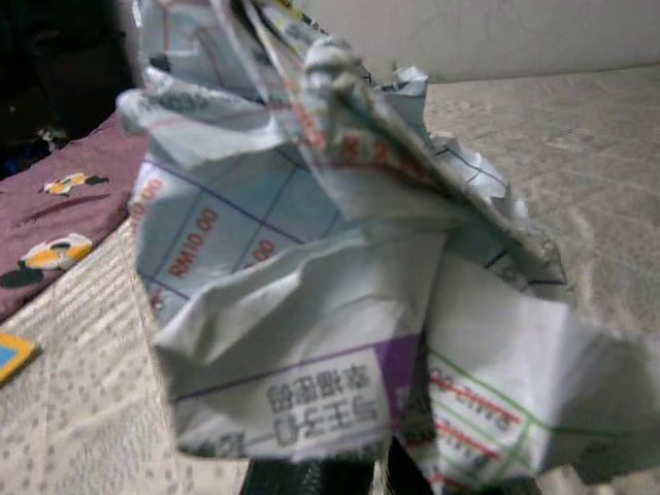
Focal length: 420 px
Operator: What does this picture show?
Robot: A crumpled sheet of printed paper is seen close up above a light patterned surface.
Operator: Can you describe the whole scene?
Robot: A crumpled printed paper with Chinese characters and red prices fills most of the view. Behind it are a pale patterned surface and a plain light wall. On the left there is a purple cloth with a yellow, white and black pattern, and part of a blue and yellow item shows at the edge.
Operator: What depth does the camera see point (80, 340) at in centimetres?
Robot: 47.2
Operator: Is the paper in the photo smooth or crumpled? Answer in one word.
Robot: Crumpled
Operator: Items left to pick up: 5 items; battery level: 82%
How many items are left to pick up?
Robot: There are 5 items left to pick up.
